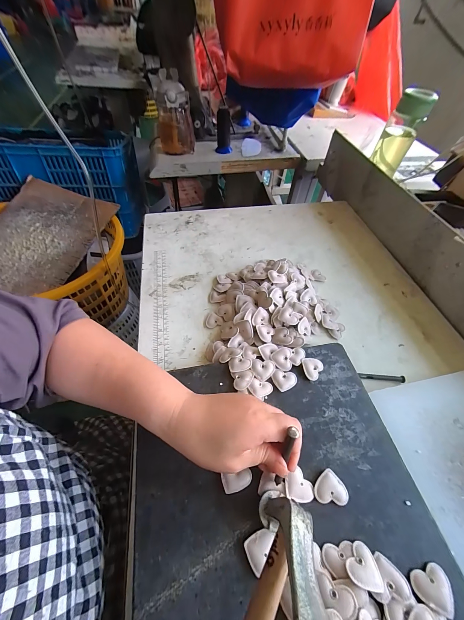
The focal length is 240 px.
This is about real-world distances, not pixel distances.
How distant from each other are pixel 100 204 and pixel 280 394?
843 millimetres

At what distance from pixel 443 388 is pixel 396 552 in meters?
0.207

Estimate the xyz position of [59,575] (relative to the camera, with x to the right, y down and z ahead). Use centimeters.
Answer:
(-11.8, 18.1, 16.1)

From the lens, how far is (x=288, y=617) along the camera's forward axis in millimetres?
198

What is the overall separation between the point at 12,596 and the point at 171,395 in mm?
139

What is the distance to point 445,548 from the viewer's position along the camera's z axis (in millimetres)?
231

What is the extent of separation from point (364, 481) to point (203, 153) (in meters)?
0.978

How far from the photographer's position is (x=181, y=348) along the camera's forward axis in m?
0.380

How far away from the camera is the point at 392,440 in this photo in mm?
287

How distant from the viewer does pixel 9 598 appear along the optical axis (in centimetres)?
12.8

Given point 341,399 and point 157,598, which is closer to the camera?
point 157,598

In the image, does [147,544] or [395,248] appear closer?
[147,544]

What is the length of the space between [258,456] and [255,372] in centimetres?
11.6

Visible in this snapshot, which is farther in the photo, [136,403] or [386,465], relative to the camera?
[386,465]

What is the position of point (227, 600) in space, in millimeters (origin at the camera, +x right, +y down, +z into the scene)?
(-4, 255, 208)

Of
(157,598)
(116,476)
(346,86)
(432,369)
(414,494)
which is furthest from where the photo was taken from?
(346,86)

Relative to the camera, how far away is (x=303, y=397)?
311 millimetres

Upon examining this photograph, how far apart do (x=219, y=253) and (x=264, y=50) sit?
489 millimetres

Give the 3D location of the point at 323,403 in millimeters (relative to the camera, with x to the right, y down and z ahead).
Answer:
(119, 122, 308)

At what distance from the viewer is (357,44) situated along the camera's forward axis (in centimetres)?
53.3

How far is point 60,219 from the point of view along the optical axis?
78.2 centimetres

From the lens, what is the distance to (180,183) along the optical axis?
2.105 metres

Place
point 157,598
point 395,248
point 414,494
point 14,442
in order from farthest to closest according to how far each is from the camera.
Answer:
point 395,248
point 414,494
point 157,598
point 14,442
